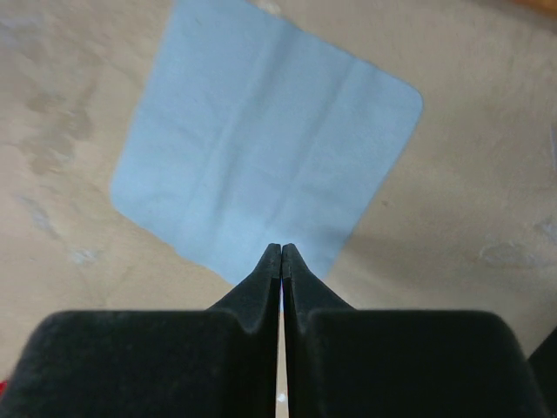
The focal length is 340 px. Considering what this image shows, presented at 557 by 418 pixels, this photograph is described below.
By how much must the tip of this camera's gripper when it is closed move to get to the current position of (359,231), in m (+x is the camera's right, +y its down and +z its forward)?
(0.040, -0.007, 0.027)

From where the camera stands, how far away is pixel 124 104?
0.19 meters

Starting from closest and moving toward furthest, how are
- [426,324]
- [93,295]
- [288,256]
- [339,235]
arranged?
1. [426,324]
2. [288,256]
3. [339,235]
4. [93,295]

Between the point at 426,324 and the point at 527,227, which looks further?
the point at 527,227

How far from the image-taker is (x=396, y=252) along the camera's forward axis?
17.5 centimetres

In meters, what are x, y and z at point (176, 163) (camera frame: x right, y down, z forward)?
(-0.060, -0.028, 0.190)

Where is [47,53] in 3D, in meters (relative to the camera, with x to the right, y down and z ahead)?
(-0.135, -0.091, 0.192)

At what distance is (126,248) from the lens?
0.21 metres

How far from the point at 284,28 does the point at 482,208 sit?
12.7 cm

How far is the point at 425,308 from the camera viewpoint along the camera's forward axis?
0.585 ft

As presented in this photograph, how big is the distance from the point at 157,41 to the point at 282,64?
0.225 ft

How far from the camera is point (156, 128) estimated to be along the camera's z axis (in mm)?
188

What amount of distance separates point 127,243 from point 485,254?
20.0 cm

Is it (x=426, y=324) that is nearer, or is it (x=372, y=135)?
(x=426, y=324)

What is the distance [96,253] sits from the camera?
8.56 inches

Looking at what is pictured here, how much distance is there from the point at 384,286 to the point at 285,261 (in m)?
0.08

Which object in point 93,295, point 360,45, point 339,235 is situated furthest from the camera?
point 93,295

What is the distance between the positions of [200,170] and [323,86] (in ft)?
0.26

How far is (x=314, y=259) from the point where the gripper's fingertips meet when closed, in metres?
0.04

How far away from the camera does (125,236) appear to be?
20.9 centimetres

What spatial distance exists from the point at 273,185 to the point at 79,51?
0.13m

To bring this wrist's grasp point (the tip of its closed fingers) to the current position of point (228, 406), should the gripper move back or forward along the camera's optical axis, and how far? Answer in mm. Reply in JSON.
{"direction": "back", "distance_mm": 111}

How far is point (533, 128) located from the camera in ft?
0.49

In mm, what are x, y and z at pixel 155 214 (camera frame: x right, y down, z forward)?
(-76, 1, 200)

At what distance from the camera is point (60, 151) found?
20.5 cm

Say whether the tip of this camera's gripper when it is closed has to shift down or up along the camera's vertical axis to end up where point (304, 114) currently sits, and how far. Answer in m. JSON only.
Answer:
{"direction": "up", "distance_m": 0.065}

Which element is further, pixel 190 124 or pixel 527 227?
pixel 190 124
